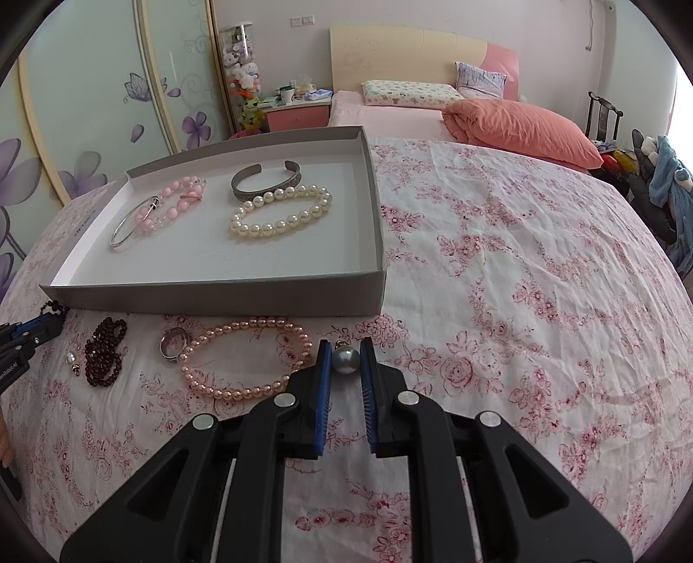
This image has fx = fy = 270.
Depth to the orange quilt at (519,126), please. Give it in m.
0.740 meters
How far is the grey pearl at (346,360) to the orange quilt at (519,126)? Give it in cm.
110.9 centimeters
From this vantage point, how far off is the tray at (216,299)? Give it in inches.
4.9 inches
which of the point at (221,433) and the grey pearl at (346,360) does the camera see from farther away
The grey pearl at (346,360)
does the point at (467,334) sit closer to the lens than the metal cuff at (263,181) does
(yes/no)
Yes
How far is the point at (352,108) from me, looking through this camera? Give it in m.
1.332 meters
